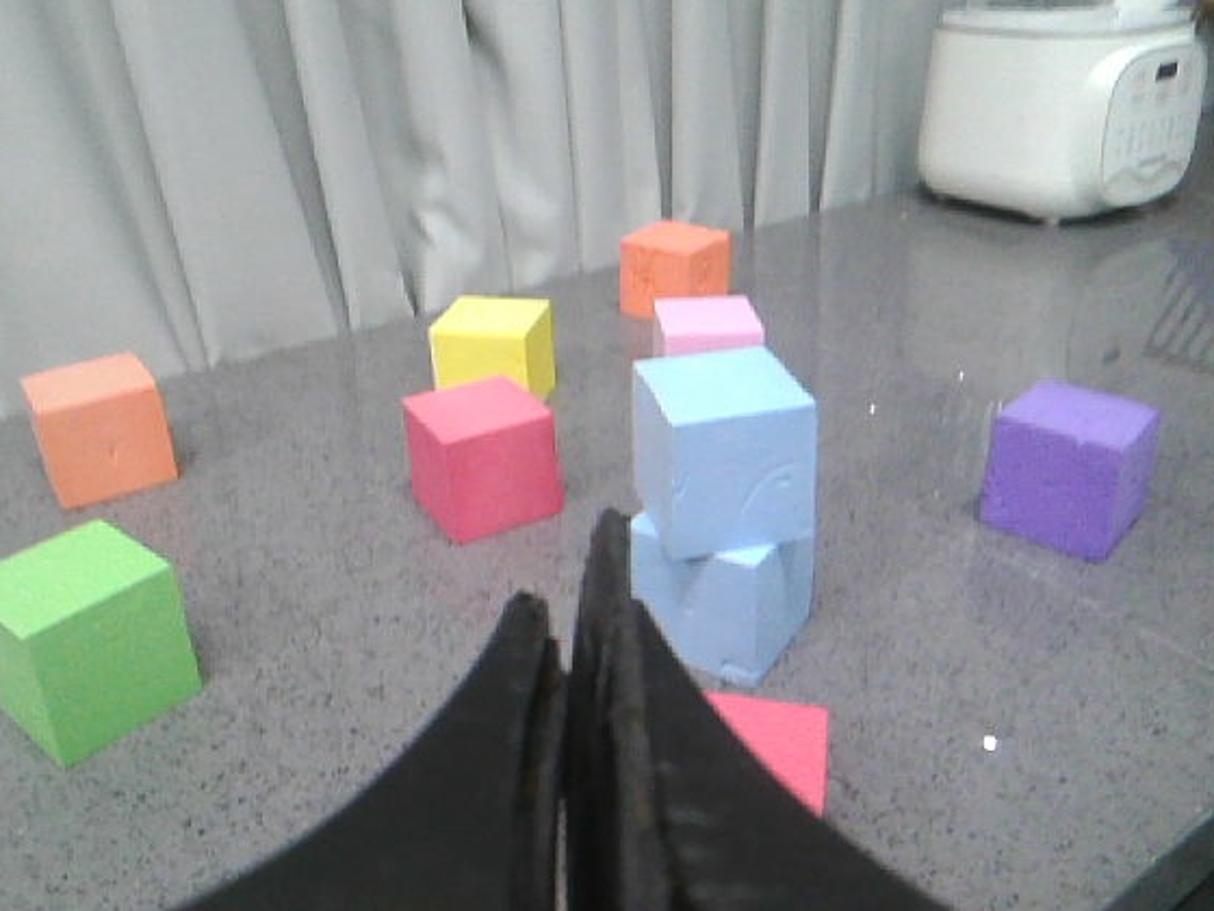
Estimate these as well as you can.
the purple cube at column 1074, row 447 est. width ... 7.9 centimeters
